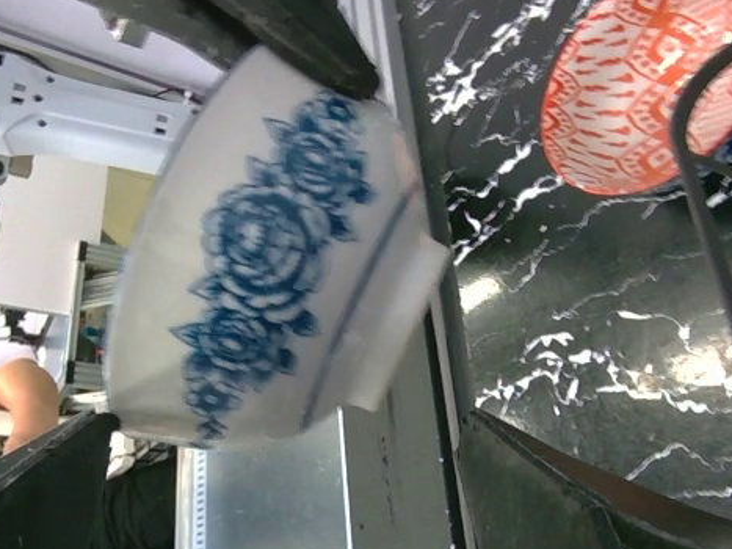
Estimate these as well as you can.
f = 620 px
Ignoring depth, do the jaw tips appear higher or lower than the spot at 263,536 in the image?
Higher.

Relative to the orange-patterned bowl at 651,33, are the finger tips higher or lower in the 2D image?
Lower.

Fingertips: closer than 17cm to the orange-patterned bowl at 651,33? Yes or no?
No.

